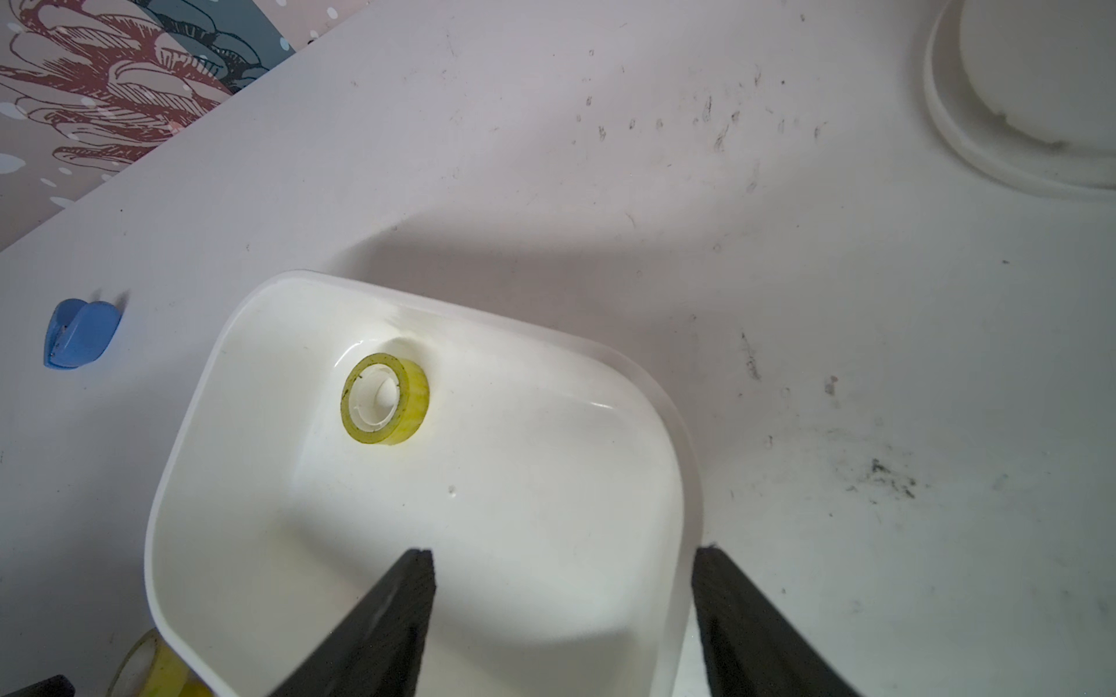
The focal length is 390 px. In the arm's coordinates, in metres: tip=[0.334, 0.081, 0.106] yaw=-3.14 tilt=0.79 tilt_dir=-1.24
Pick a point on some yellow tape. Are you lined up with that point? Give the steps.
Yellow tape: pixel (404, 422)
Going straight down, the gripper lands at: (625, 518)
Gap right in the image ~ -0.118 m
Gap up in the image ~ 0.042 m
Image right, in the arm's axes = (cos(yaw), sin(yaw)) = (cos(-3.14), sin(-3.14)) = (-1.000, -0.002)
Image up, in the arm's axes = (-sin(yaw), cos(yaw)) = (0.002, -1.000)
Move = gap right * image right + gap up * image up = -0.118 * (-1.000, -0.002) + 0.042 * (0.002, -1.000) = (0.118, -0.042) m
Target = tip + move = (0.334, 0.081) + (0.118, -0.042) = (0.452, 0.039) m
Length of the move = sqrt(0.118**2 + (-0.042)**2) = 0.125 m
Lined up (within 0.02 m)? 0.125 >= 0.02, so no
